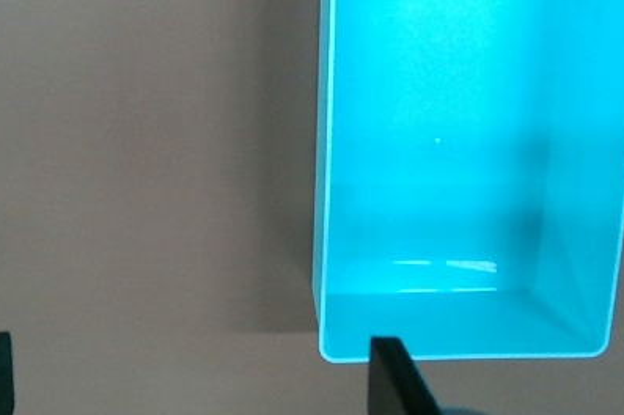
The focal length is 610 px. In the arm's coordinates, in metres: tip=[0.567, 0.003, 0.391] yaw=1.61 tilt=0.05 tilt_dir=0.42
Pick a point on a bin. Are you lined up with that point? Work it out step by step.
Bin: at (326, 143)
Going straight down, the gripper lands at: (211, 122)
Error right in the picture ≈ 0.088 m
Error up in the picture ≈ -0.003 m
Picture right, in the arm's axes = (cos(yaw), sin(yaw)) = (cos(1.61), sin(1.61)) = (-0.039, 0.999)
Picture up, in the arm's axes = (-sin(yaw), cos(yaw)) = (-0.999, -0.039)
Move = error right × picture right + error up × picture up = 0.088 × (-0.039, 0.999) + (-0.003) × (-0.999, -0.039) = (0.000, 0.088) m
New position = tip + move = (0.567, 0.003) + (0.000, 0.088) = (0.567, 0.091) m
Distance to move = √(0.000² + 0.088²) = 0.088 m
Lined up (within 0.02 m)? 0.088 ≥ 0.02, so no
